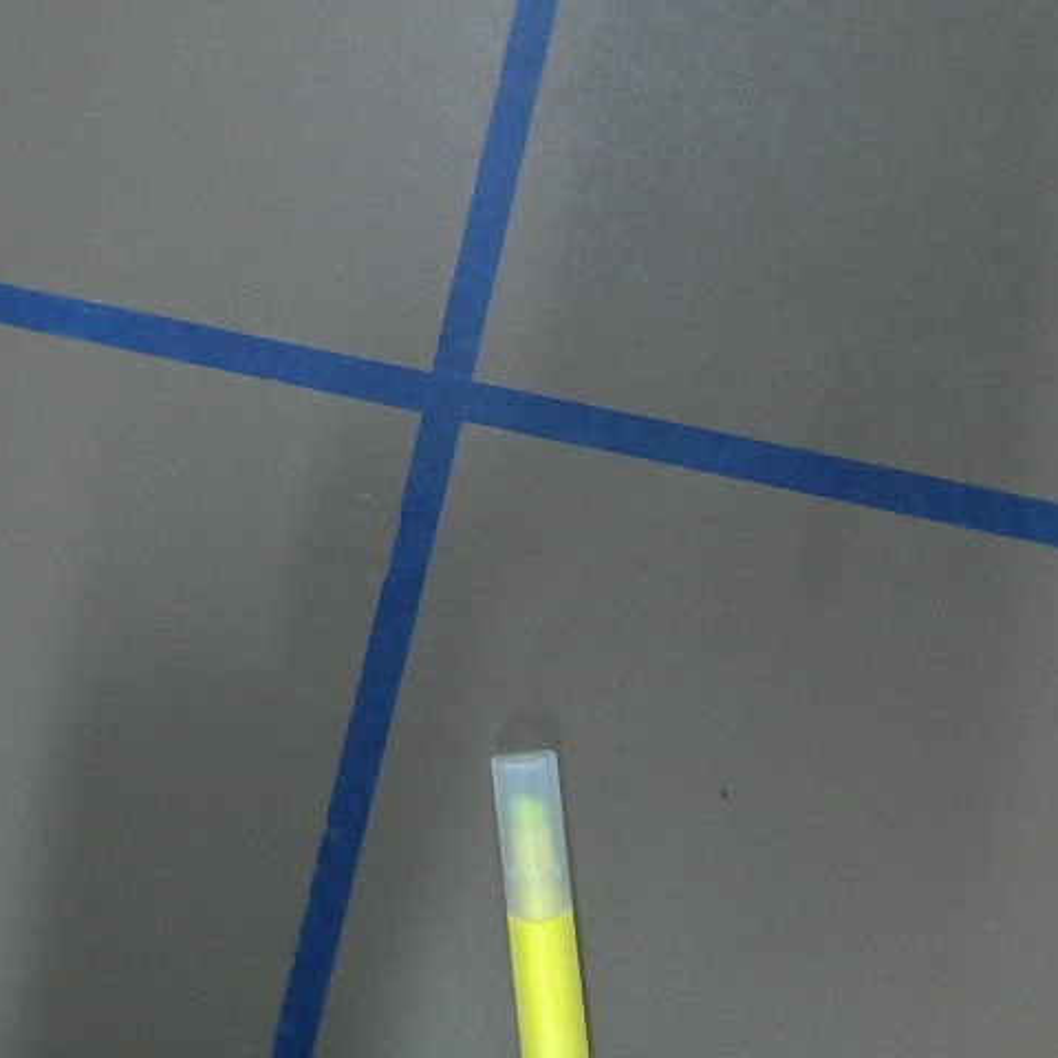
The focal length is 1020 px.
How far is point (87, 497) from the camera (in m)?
0.257
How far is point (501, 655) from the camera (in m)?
0.247
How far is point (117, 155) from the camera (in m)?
0.258
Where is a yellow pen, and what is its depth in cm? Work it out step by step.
Location: (527, 776)
Endpoints: (507, 909), (571, 902)
Size in pixels = sqrt((571 - 507)^2 + (909 - 902)^2) = 64 px
True size ≈ 1.5 cm
Depth = focal length * true size / size in pixels = 1020 * 1.5 / 64 = 23.9 cm
